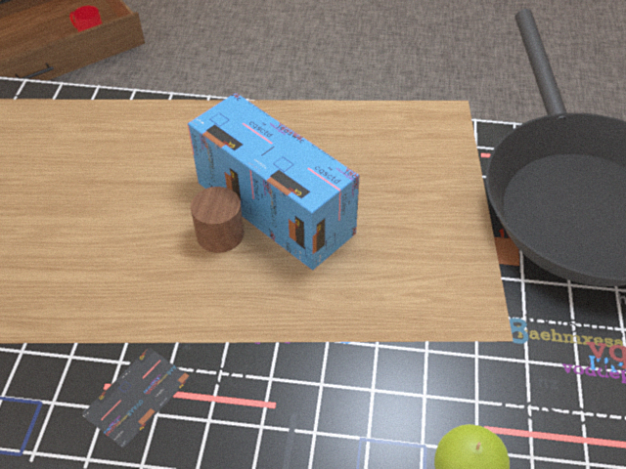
Question: Give the depth of the box @ (277, 179) relative to the camera. [centimeters] A rough figure will do. Number only.
Answer: 73

Question: Give the depth of the card @ (136, 397) relative to the camera. [centimeters] A rough figure will do. Number only.
Answer: 69

Question: Give the depth of the pan @ (595, 191) relative to the camera. [centimeters] A rough figure will do. Number only.
Answer: 84

Question: Give the depth of the point at (580, 51) relative to the camera. [centimeters] A rough figure will do. Number only.
Answer: 251

Question: Give the depth of the cylinder @ (217, 219) relative to the camera. [centimeters] A rough figure will do. Number only.
Answer: 76

Question: Give the depth of the point at (472, 43) relative to the camera. [centimeters] A rough figure will do. Number only.
Answer: 254

Question: depth of the point at (444, 15)
[centimeters] A rough figure will do. Number only.
Answer: 264

Question: Where along the depth axis is the point at (337, 217), counting from the camera? [centimeters] A rough figure will do. Number only.
Answer: 75

